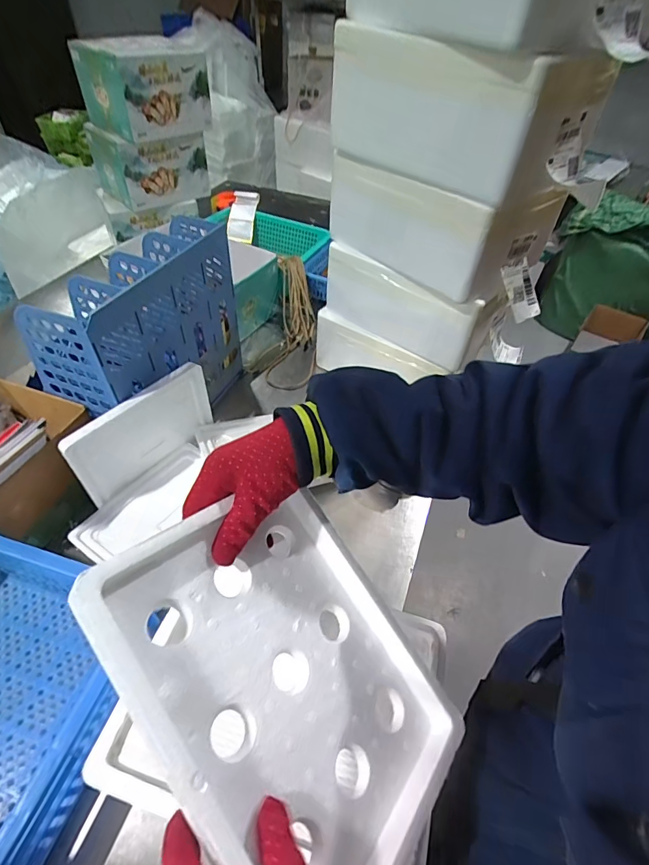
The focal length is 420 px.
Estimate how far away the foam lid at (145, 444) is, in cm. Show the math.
Opposite edges: (73, 473), (206, 385)
Real size ≈ 24.3 cm
Apparent size = √((206 − 73)² + (473 − 385)²) = 159 px
Depth = focal length × real size / apparent size = 420 × 24.3 / 159 = 64.2 cm
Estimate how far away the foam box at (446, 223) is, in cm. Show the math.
Opposite edges: (330, 215), (542, 251)
Real size ≈ 34.8 cm
Apparent size = √((542 − 330)² + (251 − 215)²) = 215 px
Depth = focal length × real size / apparent size = 420 × 34.8 / 215 = 68.0 cm
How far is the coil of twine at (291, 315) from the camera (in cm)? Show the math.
Opposite edges: (302, 261), (270, 387)
Real size ≈ 30.8 cm
Apparent size = √((302 − 270)² + (387 − 261)²) = 130 px
Depth = focal length × real size / apparent size = 420 × 30.8 / 130 = 99.5 cm
